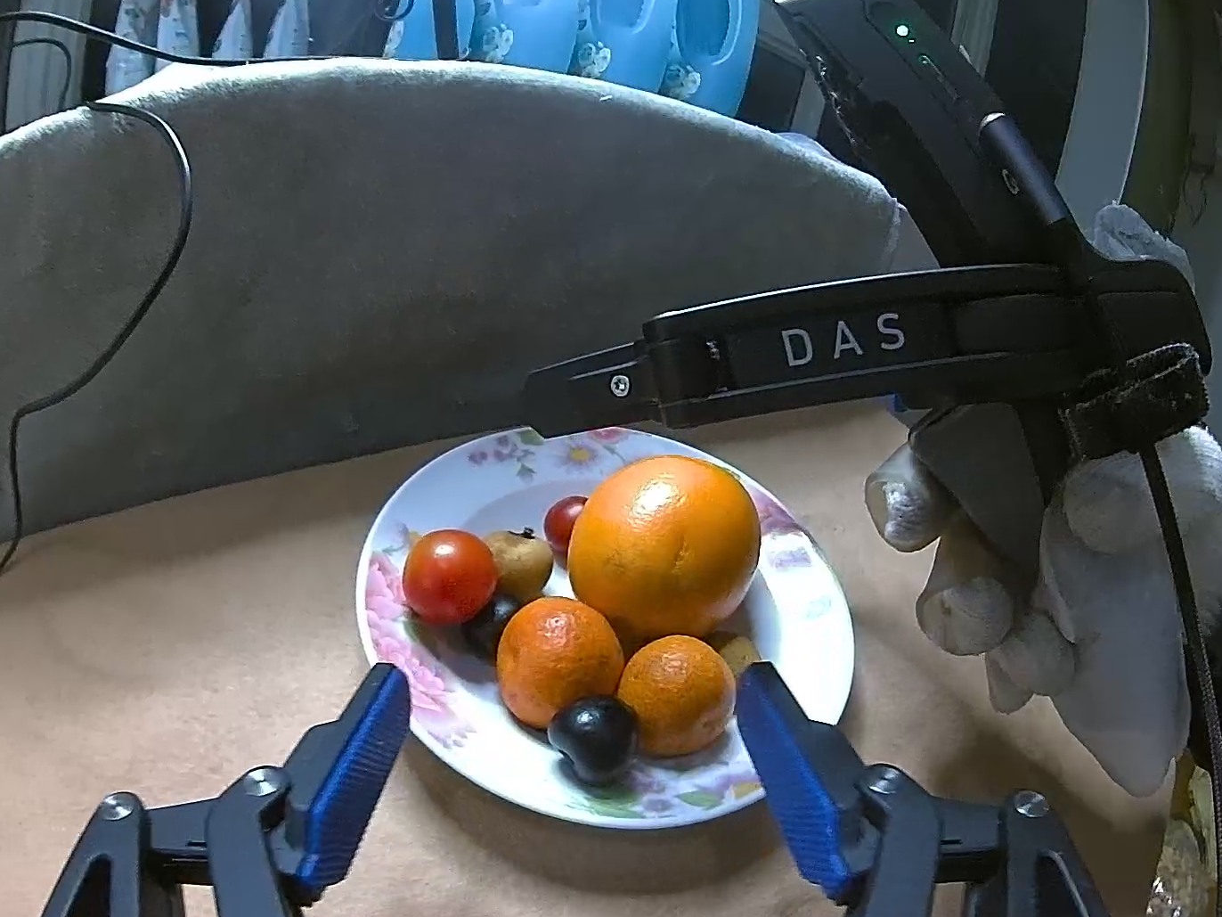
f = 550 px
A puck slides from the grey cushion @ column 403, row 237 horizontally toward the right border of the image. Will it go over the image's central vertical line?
yes
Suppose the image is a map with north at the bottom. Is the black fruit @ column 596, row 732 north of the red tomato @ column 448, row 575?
yes
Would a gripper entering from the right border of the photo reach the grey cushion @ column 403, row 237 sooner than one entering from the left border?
no
